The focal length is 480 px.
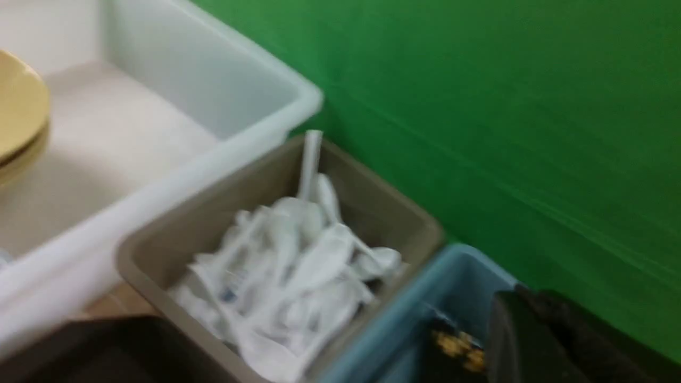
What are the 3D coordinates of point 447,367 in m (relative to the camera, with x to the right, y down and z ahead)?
(0.108, 0.187, 0.538)

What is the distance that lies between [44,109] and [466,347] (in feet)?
1.744

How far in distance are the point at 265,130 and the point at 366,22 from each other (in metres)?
0.171

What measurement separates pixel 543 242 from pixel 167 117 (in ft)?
1.837

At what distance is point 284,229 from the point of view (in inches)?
21.22

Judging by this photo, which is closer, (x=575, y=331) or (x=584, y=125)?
(x=575, y=331)

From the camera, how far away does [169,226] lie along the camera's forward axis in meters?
0.470

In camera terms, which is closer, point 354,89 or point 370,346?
point 370,346

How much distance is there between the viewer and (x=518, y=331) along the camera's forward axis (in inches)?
3.64

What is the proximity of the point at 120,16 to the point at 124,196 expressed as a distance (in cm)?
28.6

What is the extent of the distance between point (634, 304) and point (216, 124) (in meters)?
0.579

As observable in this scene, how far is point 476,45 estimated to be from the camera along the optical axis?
49.8 cm

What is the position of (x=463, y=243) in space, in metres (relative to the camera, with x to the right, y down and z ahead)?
(0.142, 0.055, 0.605)

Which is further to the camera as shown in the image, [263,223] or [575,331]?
[263,223]

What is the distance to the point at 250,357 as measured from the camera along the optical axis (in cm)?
42.2

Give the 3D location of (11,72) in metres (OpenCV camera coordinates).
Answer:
(-0.375, -0.141, 0.533)

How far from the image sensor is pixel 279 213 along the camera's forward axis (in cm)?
55.3

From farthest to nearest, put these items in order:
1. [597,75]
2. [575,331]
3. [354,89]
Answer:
[354,89]
[597,75]
[575,331]

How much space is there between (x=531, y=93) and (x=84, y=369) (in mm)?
502

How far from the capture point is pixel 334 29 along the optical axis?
584 mm

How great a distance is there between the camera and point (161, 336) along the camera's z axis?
18.76 inches

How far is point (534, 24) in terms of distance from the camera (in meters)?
0.461

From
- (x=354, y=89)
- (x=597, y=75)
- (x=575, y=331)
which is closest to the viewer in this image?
(x=575, y=331)
